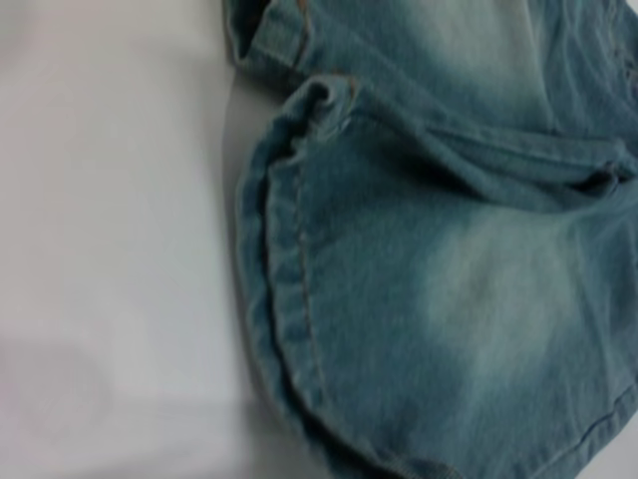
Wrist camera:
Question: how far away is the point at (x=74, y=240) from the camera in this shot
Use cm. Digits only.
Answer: 13.9

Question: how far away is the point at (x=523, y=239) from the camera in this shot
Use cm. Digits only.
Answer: 30.5

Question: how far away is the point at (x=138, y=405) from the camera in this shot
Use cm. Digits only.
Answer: 14.6

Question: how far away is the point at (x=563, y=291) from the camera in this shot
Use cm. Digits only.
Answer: 33.3

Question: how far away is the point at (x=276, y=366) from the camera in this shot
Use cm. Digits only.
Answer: 17.6

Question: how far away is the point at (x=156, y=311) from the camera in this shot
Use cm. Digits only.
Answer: 15.2

